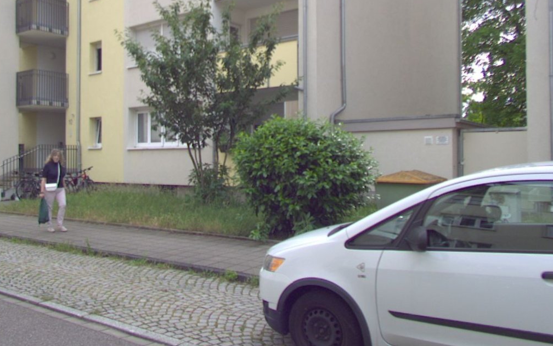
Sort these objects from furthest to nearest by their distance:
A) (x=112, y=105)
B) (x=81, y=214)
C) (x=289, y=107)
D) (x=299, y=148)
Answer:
1. (x=112, y=105)
2. (x=289, y=107)
3. (x=81, y=214)
4. (x=299, y=148)

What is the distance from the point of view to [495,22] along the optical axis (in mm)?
36597

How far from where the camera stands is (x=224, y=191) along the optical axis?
13.2m

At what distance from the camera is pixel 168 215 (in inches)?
442

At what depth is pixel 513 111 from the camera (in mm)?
35739

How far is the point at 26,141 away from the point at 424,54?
16320 millimetres

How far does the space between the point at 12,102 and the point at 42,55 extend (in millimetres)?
3131

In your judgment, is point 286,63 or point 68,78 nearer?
point 286,63

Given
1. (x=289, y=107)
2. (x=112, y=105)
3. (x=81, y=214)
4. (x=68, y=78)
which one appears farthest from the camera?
(x=68, y=78)

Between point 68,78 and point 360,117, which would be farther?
point 68,78

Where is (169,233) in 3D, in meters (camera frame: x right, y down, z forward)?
(-2.02, 1.11, 10.19)

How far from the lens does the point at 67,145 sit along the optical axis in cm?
2312

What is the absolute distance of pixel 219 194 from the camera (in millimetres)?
12638

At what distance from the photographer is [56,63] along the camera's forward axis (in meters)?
22.6

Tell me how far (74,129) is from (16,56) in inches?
140

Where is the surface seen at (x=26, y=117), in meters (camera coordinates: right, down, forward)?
(-10.72, -2.28, 22.15)

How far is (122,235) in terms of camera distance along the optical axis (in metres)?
10.2

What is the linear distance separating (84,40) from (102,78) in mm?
1928

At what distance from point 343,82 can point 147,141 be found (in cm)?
709

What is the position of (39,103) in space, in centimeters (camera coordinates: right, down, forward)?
(-886, -253, 1947)

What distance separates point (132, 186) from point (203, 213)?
8092mm

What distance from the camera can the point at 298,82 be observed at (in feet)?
41.9

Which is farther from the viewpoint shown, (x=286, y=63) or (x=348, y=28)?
(x=348, y=28)
